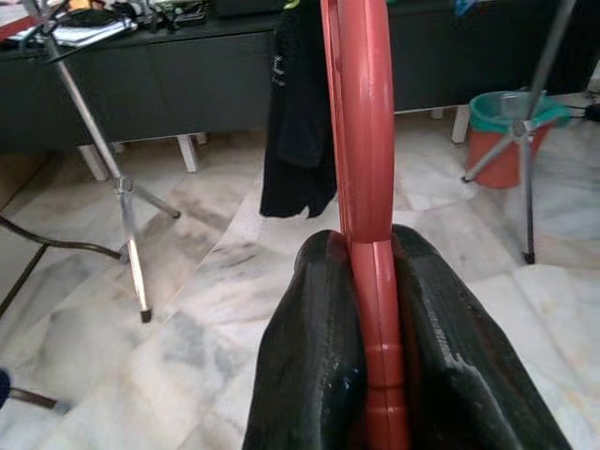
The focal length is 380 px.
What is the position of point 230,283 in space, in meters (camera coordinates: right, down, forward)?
(-0.201, 0.170, 1.052)

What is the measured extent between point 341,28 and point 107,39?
1.254m

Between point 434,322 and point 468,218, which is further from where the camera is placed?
point 468,218

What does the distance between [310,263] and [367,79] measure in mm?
36

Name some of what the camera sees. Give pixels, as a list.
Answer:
- red plastic hanger [360,131]

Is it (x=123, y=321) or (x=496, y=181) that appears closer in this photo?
(x=123, y=321)

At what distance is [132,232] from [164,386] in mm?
384

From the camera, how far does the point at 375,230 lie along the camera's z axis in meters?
0.073

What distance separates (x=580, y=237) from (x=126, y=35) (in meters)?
1.454

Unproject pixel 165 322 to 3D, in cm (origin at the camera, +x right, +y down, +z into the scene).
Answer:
(-35.6, 25.8, 97.6)

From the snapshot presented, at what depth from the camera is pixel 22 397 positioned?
0.787m

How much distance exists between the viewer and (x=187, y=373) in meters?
0.865

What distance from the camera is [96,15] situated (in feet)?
3.703

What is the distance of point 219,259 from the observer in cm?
112.6

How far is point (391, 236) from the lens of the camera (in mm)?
77

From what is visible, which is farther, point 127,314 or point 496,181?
point 496,181

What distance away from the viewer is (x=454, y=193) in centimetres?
124.3

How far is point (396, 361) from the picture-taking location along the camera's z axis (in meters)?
0.066
